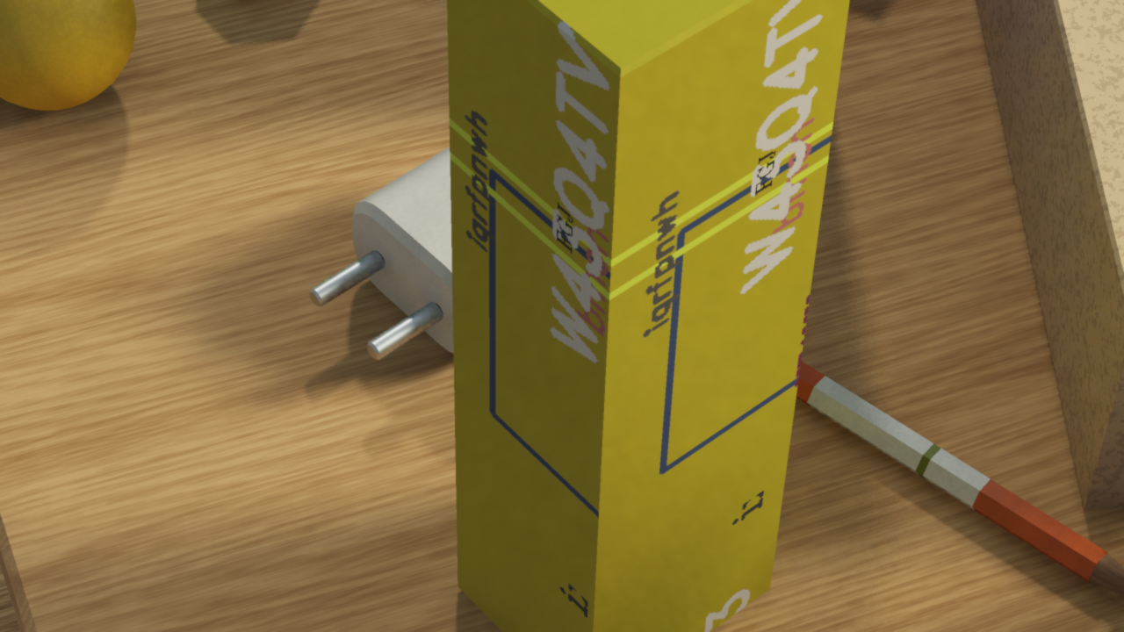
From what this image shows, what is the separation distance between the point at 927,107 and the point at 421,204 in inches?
5.10

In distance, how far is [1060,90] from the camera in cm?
55.3

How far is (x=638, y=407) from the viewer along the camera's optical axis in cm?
44.2

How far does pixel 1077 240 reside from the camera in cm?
54.0

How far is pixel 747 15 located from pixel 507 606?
0.159 metres

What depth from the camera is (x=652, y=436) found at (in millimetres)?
451

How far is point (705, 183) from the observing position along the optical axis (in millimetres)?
411

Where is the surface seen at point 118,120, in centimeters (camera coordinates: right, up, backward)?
(-10.1, 4.4, -60.7)

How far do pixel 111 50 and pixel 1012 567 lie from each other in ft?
0.739

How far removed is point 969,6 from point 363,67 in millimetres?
145

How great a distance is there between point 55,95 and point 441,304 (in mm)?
105

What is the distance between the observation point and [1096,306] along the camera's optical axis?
20.69 inches

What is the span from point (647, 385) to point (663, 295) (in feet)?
0.069

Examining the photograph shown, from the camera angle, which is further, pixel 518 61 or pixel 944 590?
pixel 944 590

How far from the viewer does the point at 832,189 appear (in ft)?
1.959

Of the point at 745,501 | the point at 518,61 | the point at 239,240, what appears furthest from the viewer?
the point at 239,240

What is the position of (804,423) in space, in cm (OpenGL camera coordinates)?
(5.0, -2.2, -55.3)

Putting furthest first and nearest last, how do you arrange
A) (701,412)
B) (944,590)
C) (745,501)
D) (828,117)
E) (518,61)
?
(944,590), (745,501), (701,412), (828,117), (518,61)

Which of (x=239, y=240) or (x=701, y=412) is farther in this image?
(x=239, y=240)

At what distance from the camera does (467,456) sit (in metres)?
0.488

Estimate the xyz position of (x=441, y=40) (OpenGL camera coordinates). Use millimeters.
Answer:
(-28, 64, -626)

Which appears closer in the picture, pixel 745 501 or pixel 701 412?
pixel 701 412

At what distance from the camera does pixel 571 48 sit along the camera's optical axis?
1.261ft
